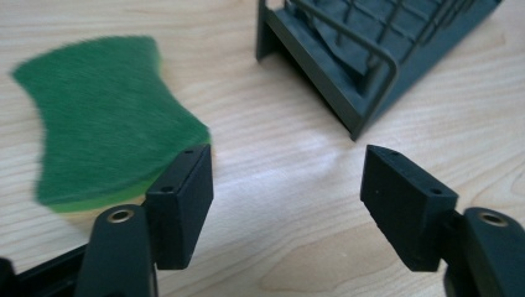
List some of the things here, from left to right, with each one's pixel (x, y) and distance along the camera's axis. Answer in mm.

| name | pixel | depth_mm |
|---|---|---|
| green sponge | [110, 120] | 126 |
| dark metal wire rack | [360, 56] | 168 |

